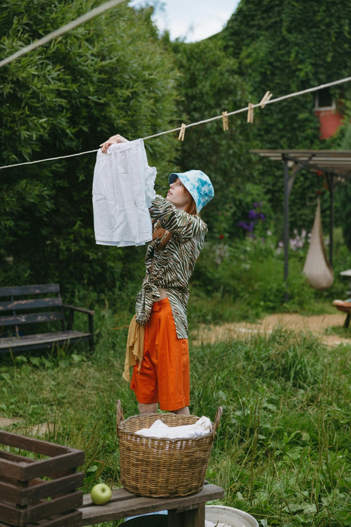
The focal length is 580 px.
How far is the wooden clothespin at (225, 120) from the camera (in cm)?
301.6
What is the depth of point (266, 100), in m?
2.885
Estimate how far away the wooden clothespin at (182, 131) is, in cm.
302.5
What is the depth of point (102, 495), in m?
2.248
